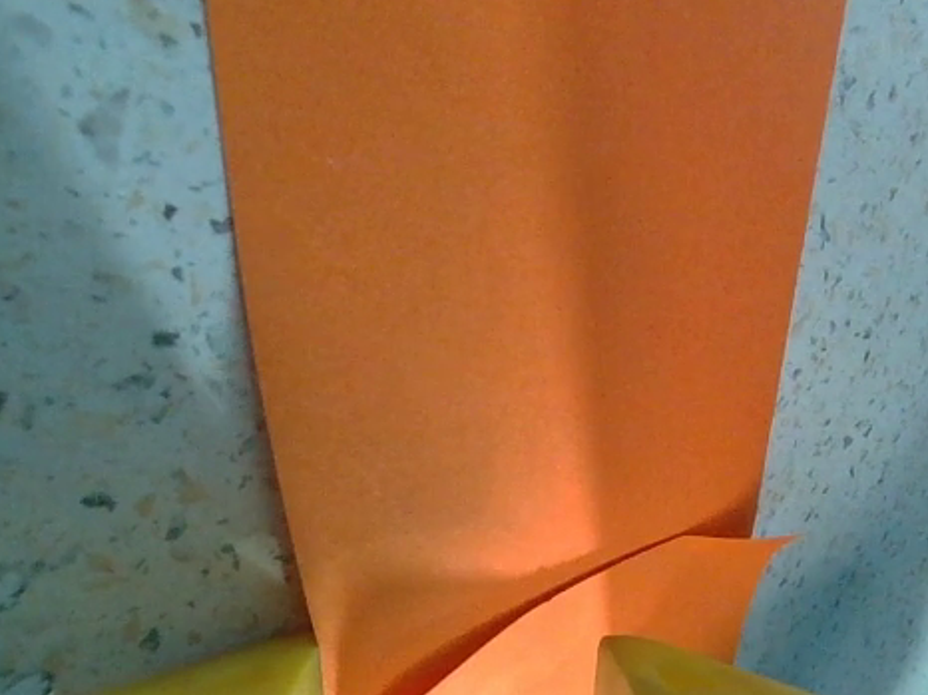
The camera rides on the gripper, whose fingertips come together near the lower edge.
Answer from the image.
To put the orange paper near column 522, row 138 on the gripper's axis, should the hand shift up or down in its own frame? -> Up.
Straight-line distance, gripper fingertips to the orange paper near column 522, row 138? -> Approx. 6.3 cm.
